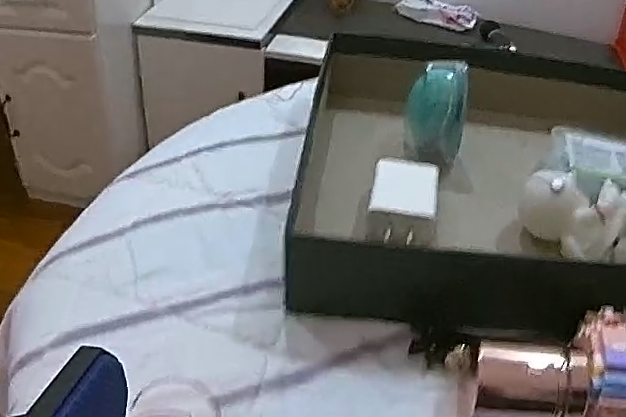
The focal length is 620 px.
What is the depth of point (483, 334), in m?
0.312
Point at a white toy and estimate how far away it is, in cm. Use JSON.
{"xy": [565, 207], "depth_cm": 34.5}
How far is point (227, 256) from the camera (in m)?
0.336
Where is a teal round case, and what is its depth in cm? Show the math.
Pixel: (437, 107)
Endpoints: (405, 108), (464, 116)
Size in the image = sqrt((464 - 405)^2 + (116 - 108)^2) = 60 px
Real size ≈ 4.0 cm
Depth = focal length * real size / size in the image = 620 * 4.0 / 60 = 41.3 cm
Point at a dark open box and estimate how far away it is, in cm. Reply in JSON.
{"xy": [520, 291], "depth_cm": 29.8}
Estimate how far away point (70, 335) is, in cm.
27.5
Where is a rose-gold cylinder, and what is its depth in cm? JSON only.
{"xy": [525, 386], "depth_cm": 24.7}
